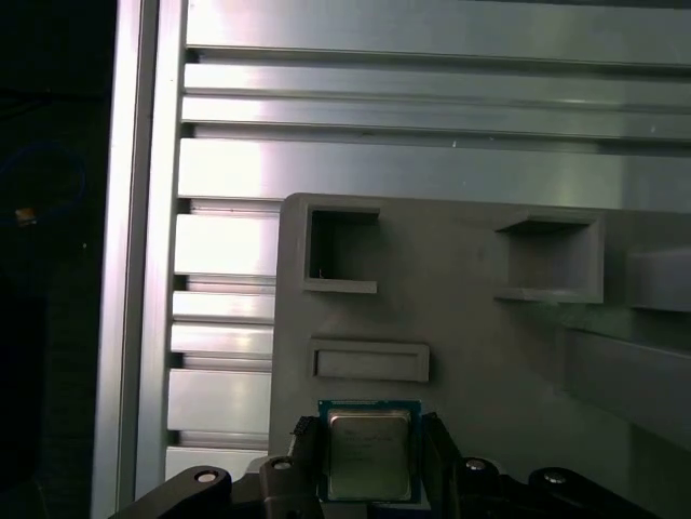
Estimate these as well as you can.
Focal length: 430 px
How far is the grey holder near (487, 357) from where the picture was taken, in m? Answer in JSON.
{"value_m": 0.212}

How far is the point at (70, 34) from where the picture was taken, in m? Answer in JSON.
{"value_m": 1.087}

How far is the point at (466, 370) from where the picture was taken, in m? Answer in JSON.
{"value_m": 0.211}

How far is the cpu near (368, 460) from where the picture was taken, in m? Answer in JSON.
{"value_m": 0.146}

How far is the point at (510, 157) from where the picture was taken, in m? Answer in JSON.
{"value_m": 0.221}

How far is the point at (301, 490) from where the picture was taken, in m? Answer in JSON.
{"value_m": 0.096}

